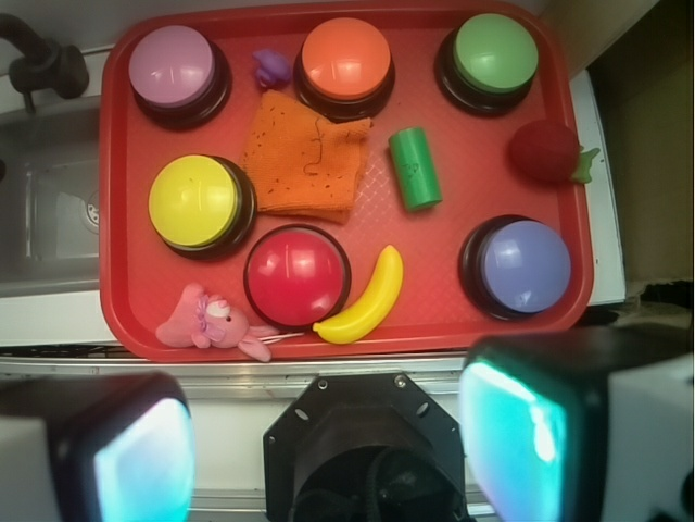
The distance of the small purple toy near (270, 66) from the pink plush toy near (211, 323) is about 21.6 centimetres.
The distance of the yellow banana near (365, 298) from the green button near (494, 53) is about 22.5 centimetres.
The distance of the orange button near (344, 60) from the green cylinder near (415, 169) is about 10.3 centimetres.
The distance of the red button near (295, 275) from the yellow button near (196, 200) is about 9.5 centimetres.
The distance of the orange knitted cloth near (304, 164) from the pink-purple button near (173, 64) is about 13.6 centimetres.
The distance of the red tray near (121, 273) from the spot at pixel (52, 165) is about 13.3 centimetres.
